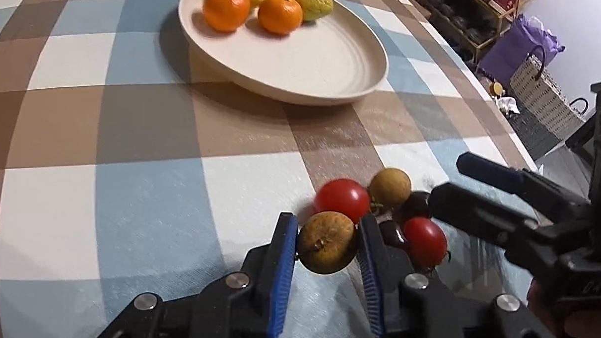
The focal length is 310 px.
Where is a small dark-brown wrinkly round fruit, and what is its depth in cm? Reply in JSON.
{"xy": [328, 236], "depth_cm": 11.9}
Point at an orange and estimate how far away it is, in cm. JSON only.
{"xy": [226, 5], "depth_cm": 22.1}
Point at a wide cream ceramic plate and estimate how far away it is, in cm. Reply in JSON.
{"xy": [333, 59], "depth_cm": 28.8}
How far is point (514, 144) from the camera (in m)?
0.37
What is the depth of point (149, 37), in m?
0.21
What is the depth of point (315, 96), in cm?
20.2
